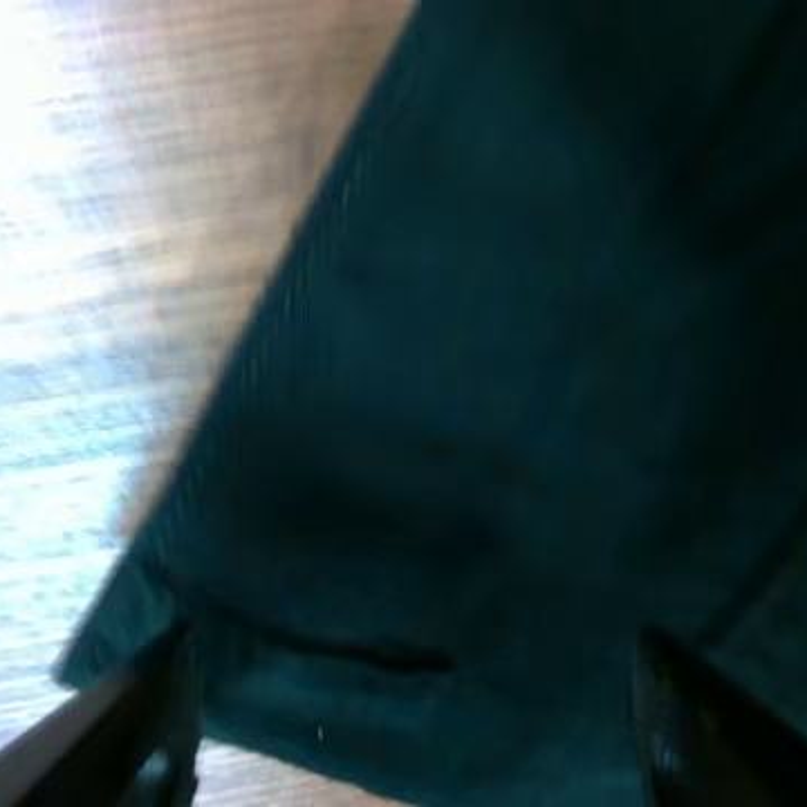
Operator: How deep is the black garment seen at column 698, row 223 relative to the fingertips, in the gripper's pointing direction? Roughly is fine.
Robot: Counting only the direction the gripper points, the black garment is ahead of the jaw tips by 3 cm.
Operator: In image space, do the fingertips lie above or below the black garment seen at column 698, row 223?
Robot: In the photo, the fingertips are below the black garment seen at column 698, row 223.
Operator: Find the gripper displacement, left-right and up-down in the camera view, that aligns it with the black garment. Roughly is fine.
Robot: To face the black garment head-on, the hand should translate 4 cm to the right and 5 cm up.
